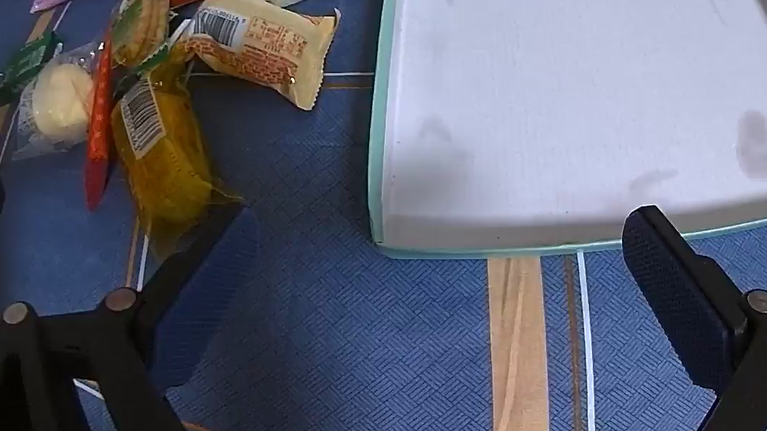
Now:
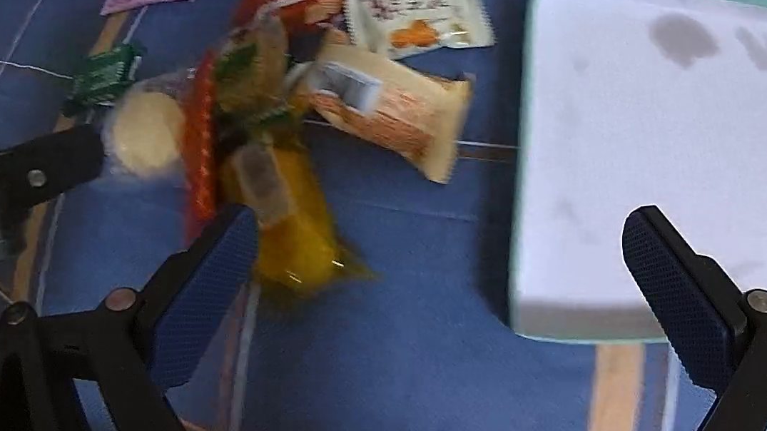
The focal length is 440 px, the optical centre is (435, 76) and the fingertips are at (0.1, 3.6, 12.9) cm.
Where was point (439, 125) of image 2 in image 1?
[302, 54]
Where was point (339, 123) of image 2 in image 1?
[217, 64]
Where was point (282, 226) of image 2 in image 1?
[153, 152]
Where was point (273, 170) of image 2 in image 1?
[150, 105]
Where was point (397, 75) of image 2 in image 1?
[263, 11]
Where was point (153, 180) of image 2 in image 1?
[62, 140]
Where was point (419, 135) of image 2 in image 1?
[284, 63]
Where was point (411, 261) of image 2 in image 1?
[281, 188]
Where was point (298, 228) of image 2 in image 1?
[167, 151]
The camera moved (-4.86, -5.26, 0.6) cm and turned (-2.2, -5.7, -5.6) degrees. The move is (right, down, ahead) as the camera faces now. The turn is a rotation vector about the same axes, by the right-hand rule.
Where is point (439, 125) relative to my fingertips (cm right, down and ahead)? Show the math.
Match in image 1: (302, 54)
Lens distortion: small
Corrected for the turn = (302, 54) rotated by (2.2, 5.7, 5.6) degrees = (352, 27)
Shift in y = 27 - 125 = -98 px
Pixels from centre = 27 - 76 = -49 px
Depth = (focal length × move down - pixels from centre × move ahead) / shift = (440 × (-5.26) - (-49) × 0.6) / (-98) = (-2314.4 - (-29.4)) / (-98) = -2285 / (-98) = 23.3 cm
Right of the camera = (x - centre x) × depth / focal length = (439 - 435) × 23.3 / 440 = 0.2 cm
Down from the camera = (y - centre y) × depth / focal length = (125 - 76) × 23.3 / 440 = 2.6 cm
Offset = (right, down, depth) - fingertips = (0.2, 2.6, 23.3) - (0.1, 3.6, 12.9) = (0.1, -1.0, 10.4) cm
Would the fingertips close on that exact spot? no
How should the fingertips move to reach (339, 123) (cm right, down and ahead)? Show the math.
Match in image 1: (217, 64)
Lens distortion: large, but it has little effect on this depth
Corrected for the turn = (217, 64) rotated by (2.2, 5.7, 5.6) degrees = (271, 30)
Shift in y = 30 - 123 = -93 px
Pixels from centre = 30 - 76 = -46 px
Depth = (focal length × move down - pixels from centre × move ahead) / shift = (440 × (-5.26) - (-46) × 0.6) / (-93) = (-2314.4 - (-27.6)) / (-93) = -2286.8 / (-93) = 24.6 cm
Right of the camera ≈ -5.5 cm
Down from the camera ≈ 2.6 cm
Offset = (right, down, depth) - fingertips = (-5.5, 2.6, 24.6) - (0.1, 3.6, 12.9) = (-5.6, -1.0, 11.7) cm
Would the fingertips close on that exact spot? no
